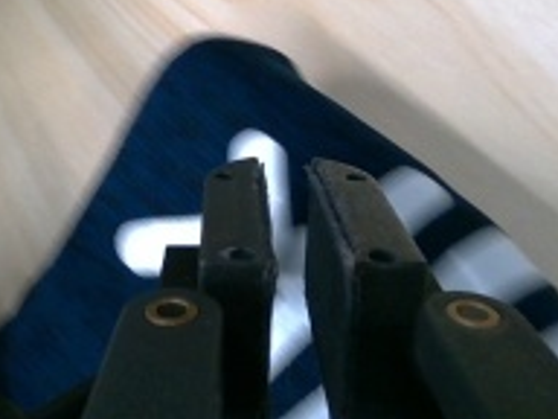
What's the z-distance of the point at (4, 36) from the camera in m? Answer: 0.217
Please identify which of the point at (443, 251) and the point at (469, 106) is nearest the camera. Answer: point at (443, 251)
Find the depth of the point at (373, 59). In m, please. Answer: 0.153
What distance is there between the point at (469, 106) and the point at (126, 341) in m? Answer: 0.102
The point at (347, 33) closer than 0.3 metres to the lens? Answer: yes
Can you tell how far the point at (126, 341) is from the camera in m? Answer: 0.064
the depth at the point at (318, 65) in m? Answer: 0.159
